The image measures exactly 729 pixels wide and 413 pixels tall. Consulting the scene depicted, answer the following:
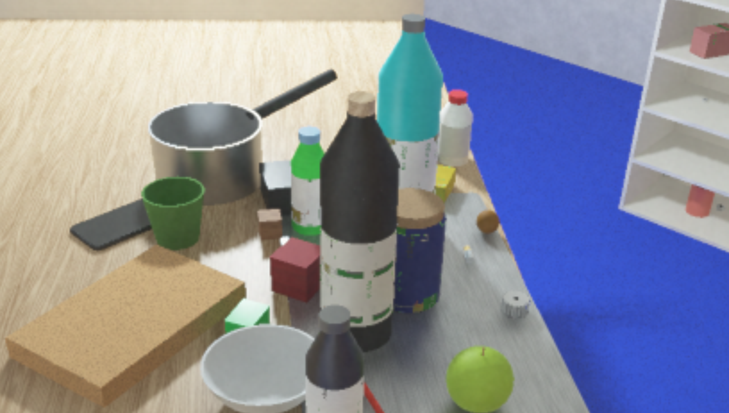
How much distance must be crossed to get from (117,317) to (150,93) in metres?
0.734

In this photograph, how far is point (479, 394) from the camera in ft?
3.141

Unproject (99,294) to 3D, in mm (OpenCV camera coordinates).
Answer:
(-327, 109, 1131)

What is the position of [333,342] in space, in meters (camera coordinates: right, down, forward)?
(-0.030, 0.129, 0.860)

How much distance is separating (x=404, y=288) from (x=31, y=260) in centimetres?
51.4

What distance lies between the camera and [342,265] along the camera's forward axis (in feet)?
3.361

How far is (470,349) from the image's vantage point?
98.9 cm

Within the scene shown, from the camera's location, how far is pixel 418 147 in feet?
4.056

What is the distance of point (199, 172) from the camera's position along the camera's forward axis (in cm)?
135.1

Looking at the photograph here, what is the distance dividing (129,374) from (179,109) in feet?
1.839

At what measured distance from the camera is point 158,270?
3.861ft

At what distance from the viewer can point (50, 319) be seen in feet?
3.561

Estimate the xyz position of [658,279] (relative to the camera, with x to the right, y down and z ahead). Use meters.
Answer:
(0.904, 0.225, 2.745)

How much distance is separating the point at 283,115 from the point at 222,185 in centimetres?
33.2

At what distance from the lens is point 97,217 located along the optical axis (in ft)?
4.361

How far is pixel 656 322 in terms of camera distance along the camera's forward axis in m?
2.557
